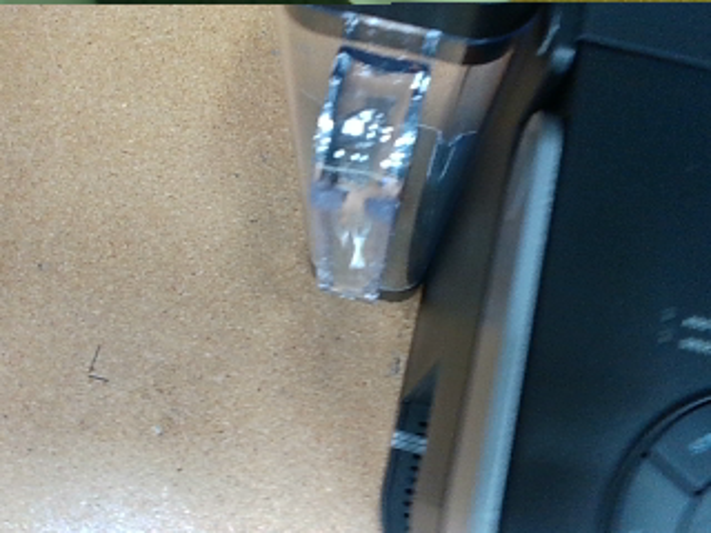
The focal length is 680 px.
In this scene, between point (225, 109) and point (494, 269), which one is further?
point (225, 109)

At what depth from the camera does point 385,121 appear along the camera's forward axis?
19.8cm

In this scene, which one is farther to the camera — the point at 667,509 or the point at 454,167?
the point at 454,167

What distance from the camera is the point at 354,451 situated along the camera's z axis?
42.8 centimetres

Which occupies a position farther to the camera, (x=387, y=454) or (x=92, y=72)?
(x=92, y=72)

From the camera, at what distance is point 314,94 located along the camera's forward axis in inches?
8.80

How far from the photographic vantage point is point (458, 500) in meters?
0.150

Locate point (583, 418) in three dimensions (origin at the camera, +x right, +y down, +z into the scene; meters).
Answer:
(0.044, 0.031, 0.138)

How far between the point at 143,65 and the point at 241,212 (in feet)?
0.448

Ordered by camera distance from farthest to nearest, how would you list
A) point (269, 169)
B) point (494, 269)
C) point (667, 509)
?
point (269, 169) → point (494, 269) → point (667, 509)

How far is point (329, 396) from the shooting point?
0.437 meters

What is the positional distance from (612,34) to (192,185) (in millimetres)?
359

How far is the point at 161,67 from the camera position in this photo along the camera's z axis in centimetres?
50.1

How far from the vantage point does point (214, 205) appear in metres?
0.471

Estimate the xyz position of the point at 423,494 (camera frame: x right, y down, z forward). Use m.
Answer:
(0.018, 0.072, 0.215)

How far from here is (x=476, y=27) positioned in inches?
6.99

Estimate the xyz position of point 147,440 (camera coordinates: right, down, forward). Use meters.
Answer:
(-0.136, 0.109, 0.425)

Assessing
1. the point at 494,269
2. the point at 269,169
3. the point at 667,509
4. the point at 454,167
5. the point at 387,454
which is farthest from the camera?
the point at 269,169

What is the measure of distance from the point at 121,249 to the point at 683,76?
15.09 inches

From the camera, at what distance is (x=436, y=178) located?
0.270 meters

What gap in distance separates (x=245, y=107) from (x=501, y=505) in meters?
0.411

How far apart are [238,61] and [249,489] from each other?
0.302 meters

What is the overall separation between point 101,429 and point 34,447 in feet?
0.133
